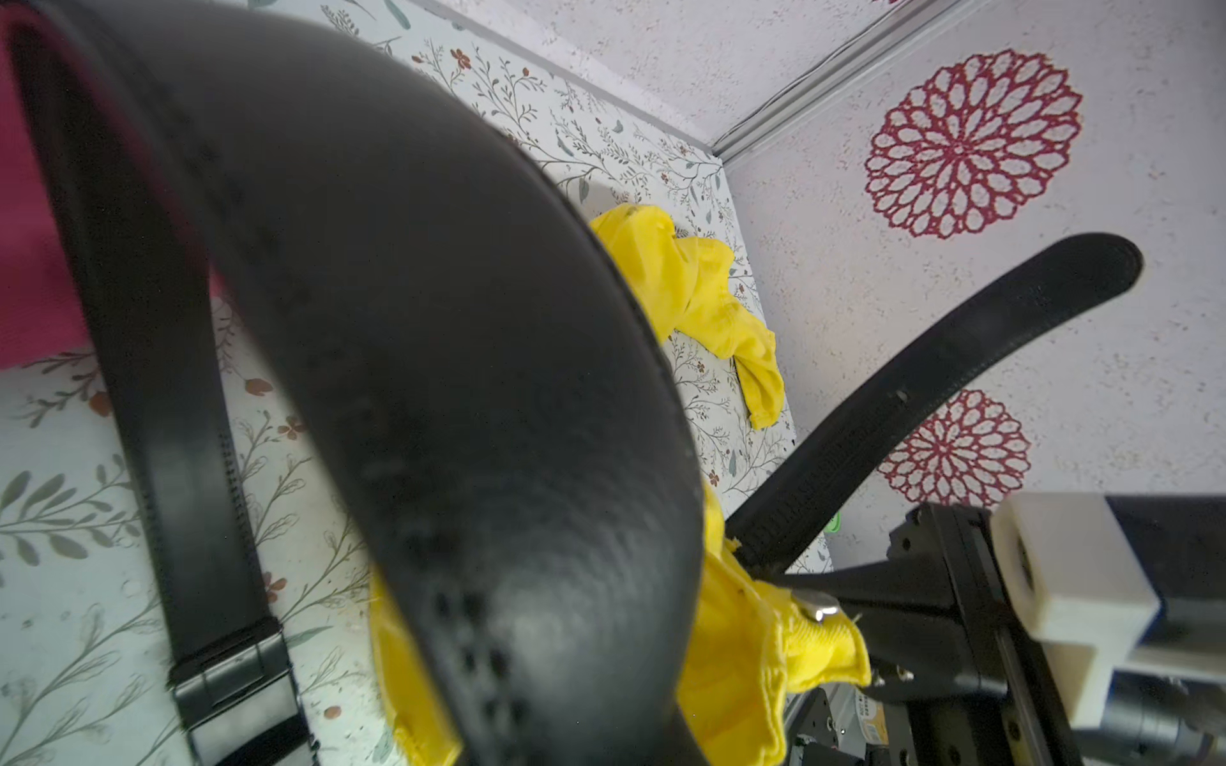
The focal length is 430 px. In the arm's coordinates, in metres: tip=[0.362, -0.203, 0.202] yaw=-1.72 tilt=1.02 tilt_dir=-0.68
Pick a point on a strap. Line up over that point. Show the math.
Strap: at (159, 336)
Where the gripper would land: (361, 579)
Offset right in the image ~ -0.103 m
Offset up in the image ~ 0.095 m
Image right, in the arm's axes = (cos(yaw), sin(yaw)) = (cos(-1.72), sin(-1.72)) = (-0.149, -0.989)
Image up, in the arm's axes = (-sin(yaw), cos(yaw)) = (0.989, -0.149)
Move = offset right * image right + offset up * image up = -0.103 * (-0.149, -0.989) + 0.095 * (0.989, -0.149) = (0.109, 0.088) m
New position = tip + move = (0.362, -0.203) + (0.109, 0.088) = (0.471, -0.115) m
Distance to move = sqrt(0.109**2 + 0.088**2) = 0.140 m
Lined up before the move (within 0.02 m)? 0.140 >= 0.02, so no
